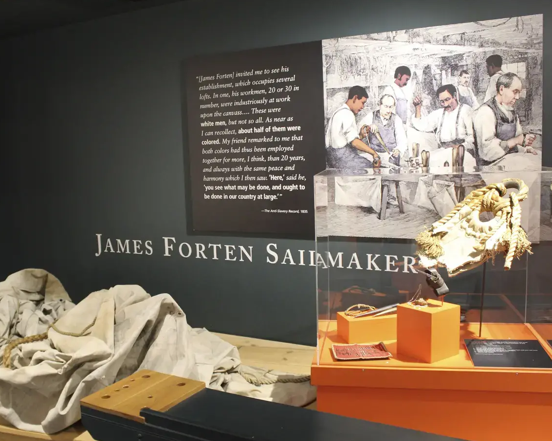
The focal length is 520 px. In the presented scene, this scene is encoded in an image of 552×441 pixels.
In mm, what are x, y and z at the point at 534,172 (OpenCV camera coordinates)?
(1000, -186, 2035)

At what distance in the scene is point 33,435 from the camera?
6.92 feet

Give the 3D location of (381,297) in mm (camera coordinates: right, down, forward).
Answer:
(459, 336, 2276)

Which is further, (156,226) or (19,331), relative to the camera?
(156,226)

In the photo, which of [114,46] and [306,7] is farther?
[114,46]

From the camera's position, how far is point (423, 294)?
7.39 ft

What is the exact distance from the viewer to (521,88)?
99.4 inches

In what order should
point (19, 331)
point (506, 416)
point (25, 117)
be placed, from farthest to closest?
1. point (25, 117)
2. point (19, 331)
3. point (506, 416)

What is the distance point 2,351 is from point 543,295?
2468 mm

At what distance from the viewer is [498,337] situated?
2.13 metres

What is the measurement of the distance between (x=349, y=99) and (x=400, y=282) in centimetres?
111

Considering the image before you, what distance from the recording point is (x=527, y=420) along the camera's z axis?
6.19 feet

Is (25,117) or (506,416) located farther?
(25,117)

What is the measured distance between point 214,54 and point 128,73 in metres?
0.68

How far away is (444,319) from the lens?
1996 millimetres

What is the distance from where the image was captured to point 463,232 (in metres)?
2.05

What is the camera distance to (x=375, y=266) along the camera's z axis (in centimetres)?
225

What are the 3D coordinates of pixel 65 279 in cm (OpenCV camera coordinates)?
(-161, 45, 398)

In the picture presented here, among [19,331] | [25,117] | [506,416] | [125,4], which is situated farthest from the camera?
[25,117]

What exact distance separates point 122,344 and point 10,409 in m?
0.52

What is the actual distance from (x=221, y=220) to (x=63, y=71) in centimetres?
167

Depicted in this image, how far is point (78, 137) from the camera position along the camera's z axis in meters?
3.77

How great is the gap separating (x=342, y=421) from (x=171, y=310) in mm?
1874
